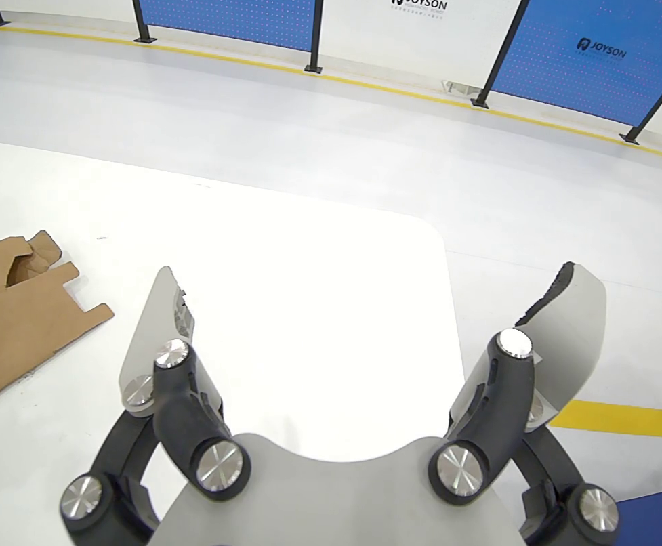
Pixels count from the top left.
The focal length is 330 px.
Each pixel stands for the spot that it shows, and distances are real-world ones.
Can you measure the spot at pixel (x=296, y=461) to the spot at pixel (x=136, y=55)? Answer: Roughly 10 ft.
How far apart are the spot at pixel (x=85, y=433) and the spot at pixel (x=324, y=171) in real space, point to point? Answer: Straight line: 5 ft.
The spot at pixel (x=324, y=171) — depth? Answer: Depth: 5 ft.
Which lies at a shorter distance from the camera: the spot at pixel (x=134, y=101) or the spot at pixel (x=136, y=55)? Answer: The spot at pixel (x=134, y=101) sits closer.
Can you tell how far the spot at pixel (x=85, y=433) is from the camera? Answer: It's 1 ft away.
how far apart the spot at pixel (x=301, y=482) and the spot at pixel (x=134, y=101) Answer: ~8 ft
